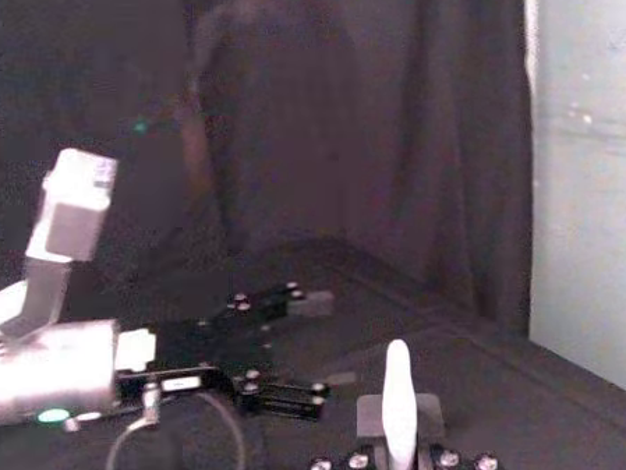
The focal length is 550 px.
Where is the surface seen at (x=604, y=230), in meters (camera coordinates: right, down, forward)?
(0.436, -0.006, 0.787)

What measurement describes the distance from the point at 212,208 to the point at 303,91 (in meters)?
0.224

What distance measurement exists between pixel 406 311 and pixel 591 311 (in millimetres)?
386

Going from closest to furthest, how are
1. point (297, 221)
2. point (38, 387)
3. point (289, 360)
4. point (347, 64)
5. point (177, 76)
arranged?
point (38, 387) → point (289, 360) → point (177, 76) → point (347, 64) → point (297, 221)

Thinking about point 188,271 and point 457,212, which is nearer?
point 188,271

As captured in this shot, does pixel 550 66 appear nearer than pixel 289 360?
No

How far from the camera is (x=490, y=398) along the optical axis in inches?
18.97

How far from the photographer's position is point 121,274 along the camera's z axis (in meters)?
0.833

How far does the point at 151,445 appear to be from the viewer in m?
0.482

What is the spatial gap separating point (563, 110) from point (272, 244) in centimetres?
50.3

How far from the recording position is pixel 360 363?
560 millimetres

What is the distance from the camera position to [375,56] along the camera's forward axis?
2.671 feet

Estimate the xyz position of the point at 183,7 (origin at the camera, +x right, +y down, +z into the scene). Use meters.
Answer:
(-0.172, -0.303, 0.731)

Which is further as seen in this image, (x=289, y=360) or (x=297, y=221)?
(x=297, y=221)

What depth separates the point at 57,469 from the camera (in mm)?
471

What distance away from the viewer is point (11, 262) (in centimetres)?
78.5

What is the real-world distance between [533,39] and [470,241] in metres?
0.341

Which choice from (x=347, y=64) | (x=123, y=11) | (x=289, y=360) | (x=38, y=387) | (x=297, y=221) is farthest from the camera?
(x=297, y=221)

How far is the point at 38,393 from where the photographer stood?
0.348 m

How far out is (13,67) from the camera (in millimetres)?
700

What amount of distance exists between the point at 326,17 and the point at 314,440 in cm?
58.2

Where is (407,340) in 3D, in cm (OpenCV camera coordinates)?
(10.2, 11.3, 58.8)

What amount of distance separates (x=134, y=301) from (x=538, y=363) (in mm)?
530
